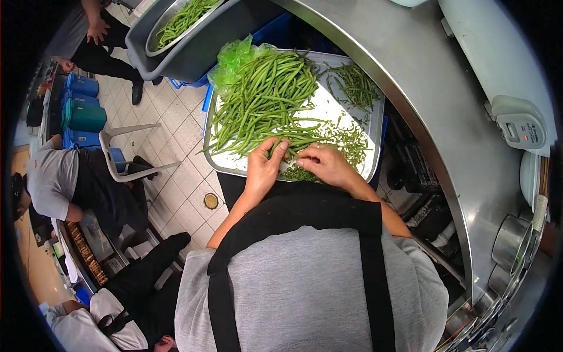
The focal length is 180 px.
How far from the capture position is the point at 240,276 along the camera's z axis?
0.200 meters

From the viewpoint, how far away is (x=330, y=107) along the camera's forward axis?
41.7 cm

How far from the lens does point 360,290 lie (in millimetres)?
166

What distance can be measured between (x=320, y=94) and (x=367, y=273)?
41.1 centimetres

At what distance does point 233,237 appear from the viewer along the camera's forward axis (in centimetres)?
24.0

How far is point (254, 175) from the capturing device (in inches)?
12.69

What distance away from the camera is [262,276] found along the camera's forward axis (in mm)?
194

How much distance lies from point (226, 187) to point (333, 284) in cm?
48.0

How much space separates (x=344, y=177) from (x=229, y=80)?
0.381 metres

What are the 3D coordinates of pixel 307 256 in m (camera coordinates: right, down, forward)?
(0.023, 0.084, 0.201)

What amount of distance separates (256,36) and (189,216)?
3.805 feet

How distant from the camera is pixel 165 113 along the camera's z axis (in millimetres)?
1015

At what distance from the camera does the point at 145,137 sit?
1.053 m

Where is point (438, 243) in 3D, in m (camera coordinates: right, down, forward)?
(0.775, 0.297, 0.644)

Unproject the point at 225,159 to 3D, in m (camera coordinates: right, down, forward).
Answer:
(-0.165, -0.071, 0.459)

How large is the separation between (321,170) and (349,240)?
0.157 meters

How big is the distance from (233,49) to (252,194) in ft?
1.259

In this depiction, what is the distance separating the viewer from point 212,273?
8.23 inches
